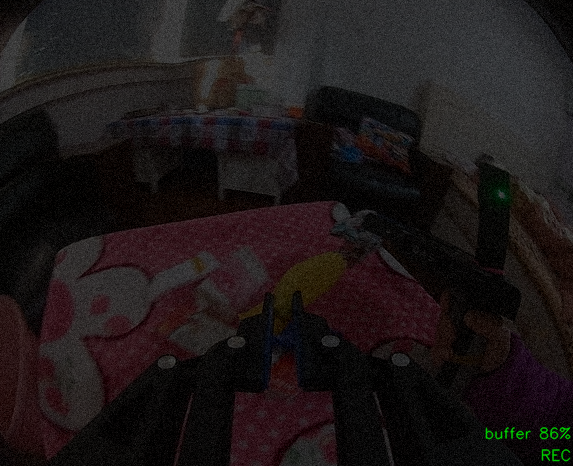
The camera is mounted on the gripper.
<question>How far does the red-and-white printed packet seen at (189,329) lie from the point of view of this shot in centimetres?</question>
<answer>About 17.9 cm.</answer>
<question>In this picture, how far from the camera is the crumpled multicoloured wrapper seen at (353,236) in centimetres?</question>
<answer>About 23.8 cm.</answer>
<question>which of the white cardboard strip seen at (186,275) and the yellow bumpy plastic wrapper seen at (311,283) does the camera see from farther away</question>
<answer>The white cardboard strip.</answer>
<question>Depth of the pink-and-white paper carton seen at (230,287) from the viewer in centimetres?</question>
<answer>About 22.5 cm.</answer>
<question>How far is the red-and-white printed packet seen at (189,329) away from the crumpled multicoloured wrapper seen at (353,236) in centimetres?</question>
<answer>About 19.0 cm.</answer>
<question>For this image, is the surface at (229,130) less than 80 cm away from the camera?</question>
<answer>No.</answer>
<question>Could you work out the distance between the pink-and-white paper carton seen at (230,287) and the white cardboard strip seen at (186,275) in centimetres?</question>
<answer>About 5.8 cm.</answer>
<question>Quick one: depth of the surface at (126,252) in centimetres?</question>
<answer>About 25.9 cm.</answer>
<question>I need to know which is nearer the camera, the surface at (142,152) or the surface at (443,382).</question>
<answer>The surface at (443,382).</answer>
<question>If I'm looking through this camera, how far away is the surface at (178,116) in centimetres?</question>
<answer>About 107.7 cm.</answer>
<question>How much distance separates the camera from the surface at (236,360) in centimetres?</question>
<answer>About 6.6 cm.</answer>
